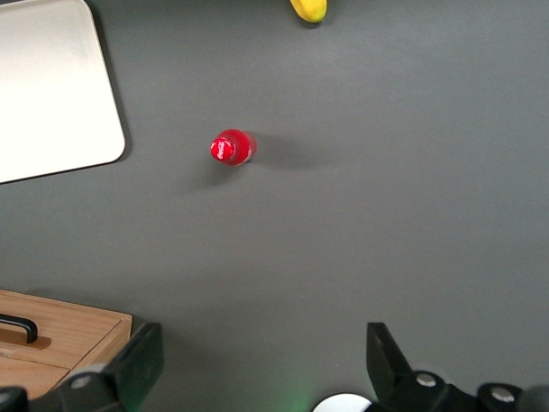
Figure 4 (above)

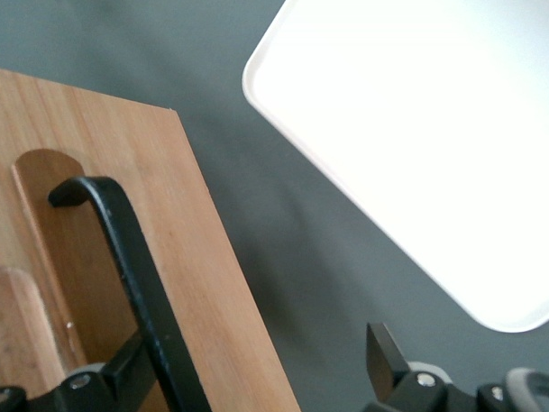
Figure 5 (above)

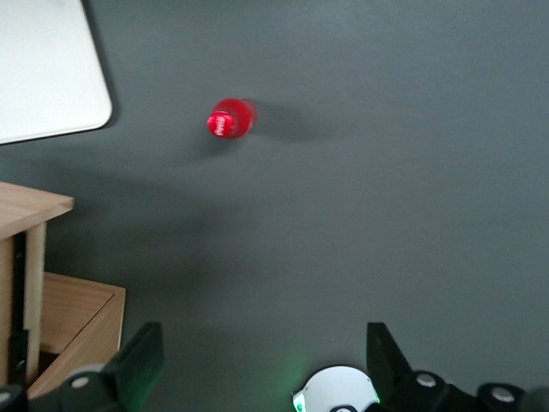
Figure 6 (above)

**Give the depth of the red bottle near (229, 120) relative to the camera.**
38.6 centimeters.

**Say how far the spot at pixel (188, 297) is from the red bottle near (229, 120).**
38.7 centimeters.

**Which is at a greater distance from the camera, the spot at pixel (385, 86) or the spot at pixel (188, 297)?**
The spot at pixel (188, 297).

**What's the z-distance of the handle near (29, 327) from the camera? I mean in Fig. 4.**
53.9 centimeters.

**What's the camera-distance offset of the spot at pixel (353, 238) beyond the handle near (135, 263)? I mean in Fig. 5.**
23.5 centimeters.

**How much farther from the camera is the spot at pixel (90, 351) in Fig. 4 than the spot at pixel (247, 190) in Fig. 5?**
13.9 centimeters.

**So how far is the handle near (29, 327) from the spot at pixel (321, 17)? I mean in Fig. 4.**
66.2 centimeters.

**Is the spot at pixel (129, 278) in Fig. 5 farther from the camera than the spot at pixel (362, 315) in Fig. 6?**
No.

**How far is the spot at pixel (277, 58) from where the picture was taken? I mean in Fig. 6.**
51.9 centimeters.

